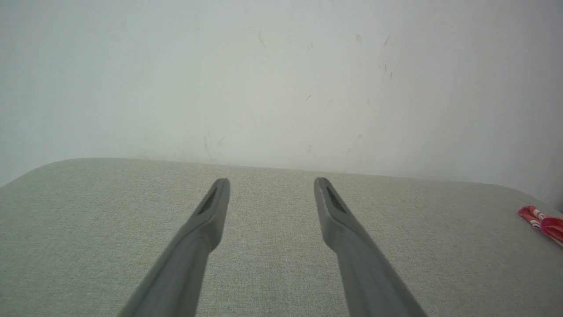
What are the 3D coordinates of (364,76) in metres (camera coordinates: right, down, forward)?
(0.191, -0.170, 0.488)

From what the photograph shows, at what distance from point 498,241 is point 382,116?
324mm

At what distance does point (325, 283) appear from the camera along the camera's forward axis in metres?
0.213

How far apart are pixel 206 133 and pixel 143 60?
0.196 metres

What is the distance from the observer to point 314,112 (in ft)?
1.688

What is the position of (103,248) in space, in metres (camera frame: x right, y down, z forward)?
(-0.188, 0.103, 0.224)

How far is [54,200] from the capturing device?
0.288 meters

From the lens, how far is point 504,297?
21.7 cm

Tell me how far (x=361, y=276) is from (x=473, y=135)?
71.9 centimetres

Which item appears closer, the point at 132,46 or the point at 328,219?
the point at 328,219

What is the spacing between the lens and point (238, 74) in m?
0.469

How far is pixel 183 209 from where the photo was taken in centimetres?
29.2

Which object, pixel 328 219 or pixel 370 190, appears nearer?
pixel 328 219

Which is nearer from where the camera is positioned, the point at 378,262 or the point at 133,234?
the point at 378,262

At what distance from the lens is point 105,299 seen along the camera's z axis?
0.586ft

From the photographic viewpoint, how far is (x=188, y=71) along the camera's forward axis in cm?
46.0

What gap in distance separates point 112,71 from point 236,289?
504mm

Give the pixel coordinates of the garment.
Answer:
[543, 222]
